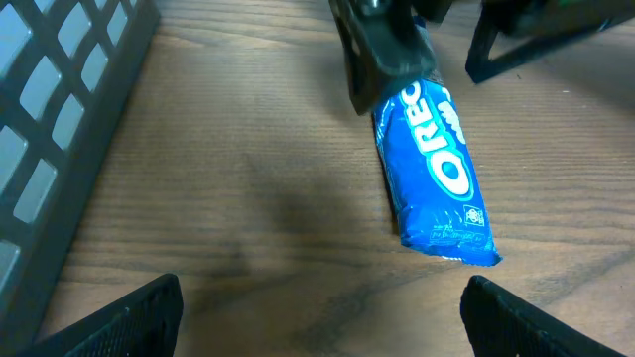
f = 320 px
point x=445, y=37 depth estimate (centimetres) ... 28
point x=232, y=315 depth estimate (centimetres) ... 17
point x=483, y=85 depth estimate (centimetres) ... 26
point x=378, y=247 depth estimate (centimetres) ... 19
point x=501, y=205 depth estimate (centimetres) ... 21
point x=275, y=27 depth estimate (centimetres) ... 27
